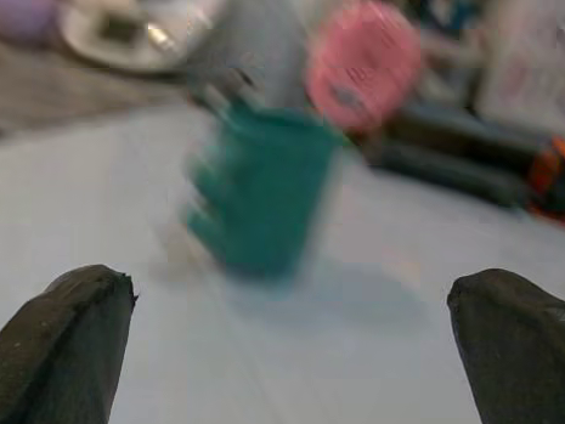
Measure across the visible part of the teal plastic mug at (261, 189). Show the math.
Physical span: about 7.4 cm
Endpoints: (192, 167), (317, 208)
Span in the image = sqrt((317 - 192)^2 + (208 - 167)^2) = 132 px
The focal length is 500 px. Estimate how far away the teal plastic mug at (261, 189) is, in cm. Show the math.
Distance from the camera = focal length * physical span / span in the image = 500 * 7.4 / 132 = 28.0 cm
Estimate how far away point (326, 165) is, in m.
0.273
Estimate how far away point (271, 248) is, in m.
0.287
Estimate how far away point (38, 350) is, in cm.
6.5
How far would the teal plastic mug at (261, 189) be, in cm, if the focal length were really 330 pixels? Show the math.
Distance from the camera = focal length * physical span / span in the image = 330 * 7.4 / 132 = 18.5 cm
